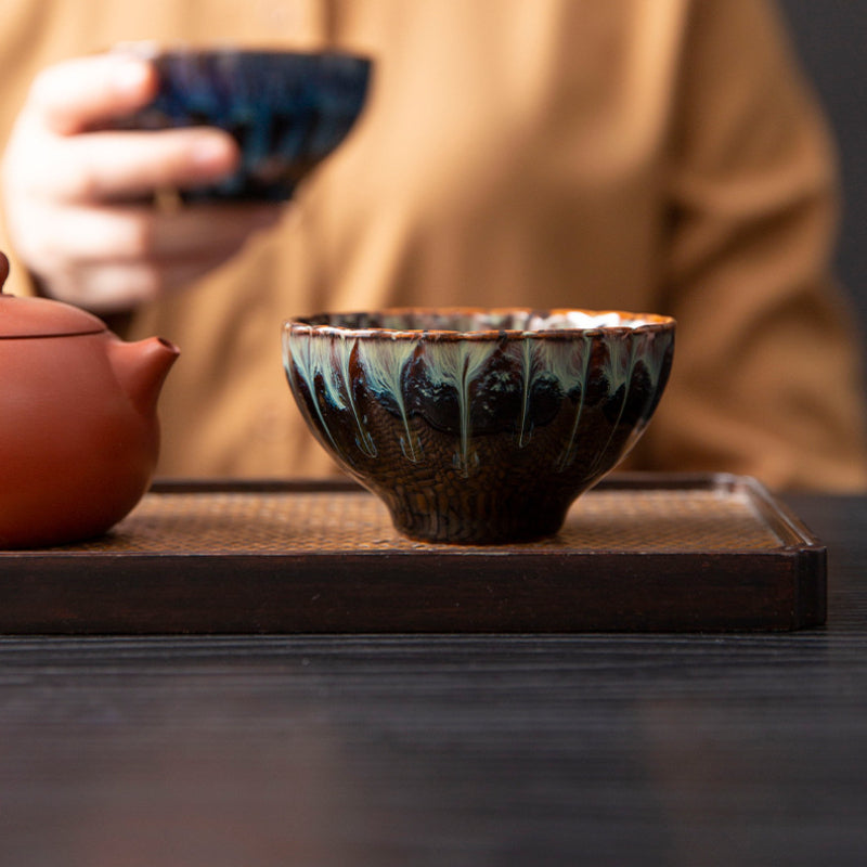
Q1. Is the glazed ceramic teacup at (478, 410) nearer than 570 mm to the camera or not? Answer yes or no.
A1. Yes

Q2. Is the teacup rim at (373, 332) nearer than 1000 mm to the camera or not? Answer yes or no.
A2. Yes

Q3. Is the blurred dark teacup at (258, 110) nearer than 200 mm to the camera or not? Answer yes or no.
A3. No

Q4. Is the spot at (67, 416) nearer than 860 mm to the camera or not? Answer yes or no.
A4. Yes

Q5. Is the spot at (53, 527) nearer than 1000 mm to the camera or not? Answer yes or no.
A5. Yes

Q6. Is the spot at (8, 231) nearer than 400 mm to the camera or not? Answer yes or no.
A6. No

